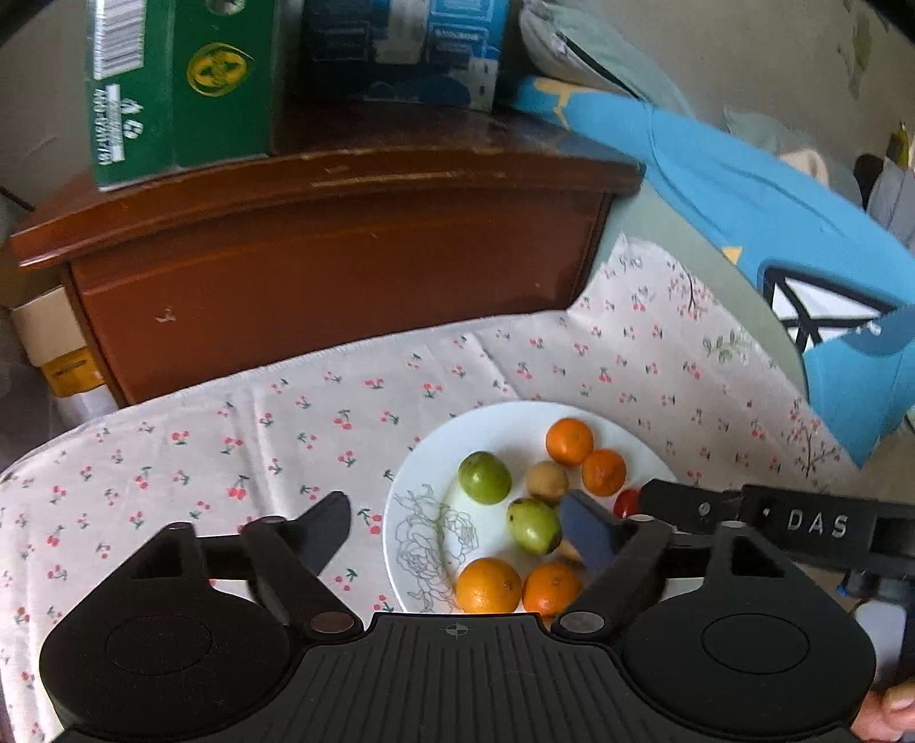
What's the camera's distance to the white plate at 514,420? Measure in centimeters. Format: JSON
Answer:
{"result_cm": 30.1}
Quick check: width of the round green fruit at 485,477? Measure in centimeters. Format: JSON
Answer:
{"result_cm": 3.5}
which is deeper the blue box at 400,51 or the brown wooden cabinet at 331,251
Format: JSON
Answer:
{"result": "blue box"}
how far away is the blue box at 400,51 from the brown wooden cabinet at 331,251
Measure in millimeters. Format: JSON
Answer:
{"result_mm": 299}
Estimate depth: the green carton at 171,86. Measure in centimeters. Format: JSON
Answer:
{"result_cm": 14.1}
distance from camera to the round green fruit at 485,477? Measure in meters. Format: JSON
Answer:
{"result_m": 0.247}
